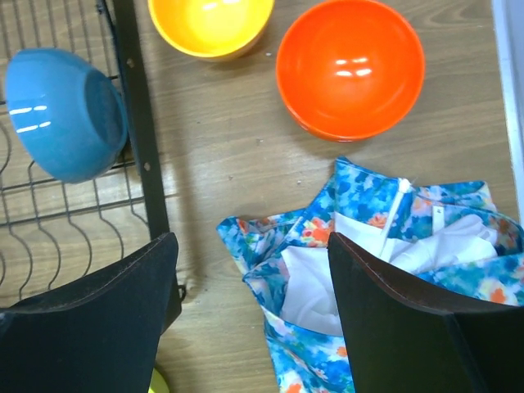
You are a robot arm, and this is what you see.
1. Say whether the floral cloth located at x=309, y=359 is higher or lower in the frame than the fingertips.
The floral cloth located at x=309, y=359 is lower in the frame.
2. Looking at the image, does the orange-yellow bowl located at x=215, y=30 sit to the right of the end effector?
nope
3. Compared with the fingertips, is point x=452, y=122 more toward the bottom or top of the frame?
Point x=452, y=122 is nearer the top of the frame than the fingertips.
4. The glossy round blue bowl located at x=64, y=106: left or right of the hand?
Confirmed: left.
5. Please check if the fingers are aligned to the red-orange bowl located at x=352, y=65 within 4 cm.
nope
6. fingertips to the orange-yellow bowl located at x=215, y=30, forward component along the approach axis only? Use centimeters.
24.7 cm forward.
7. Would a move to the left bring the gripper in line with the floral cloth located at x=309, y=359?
nope
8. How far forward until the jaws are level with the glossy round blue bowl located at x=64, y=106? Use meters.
0.127 m.
